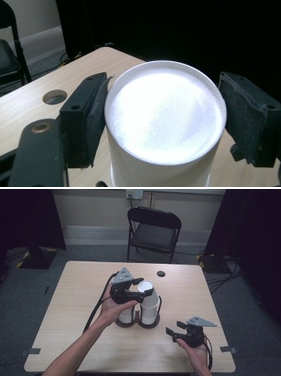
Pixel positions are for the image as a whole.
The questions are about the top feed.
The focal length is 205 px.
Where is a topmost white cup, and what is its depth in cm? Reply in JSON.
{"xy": [165, 117], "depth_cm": 8.6}
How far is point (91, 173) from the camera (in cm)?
30.8
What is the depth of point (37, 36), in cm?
165.5
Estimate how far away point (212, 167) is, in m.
0.331
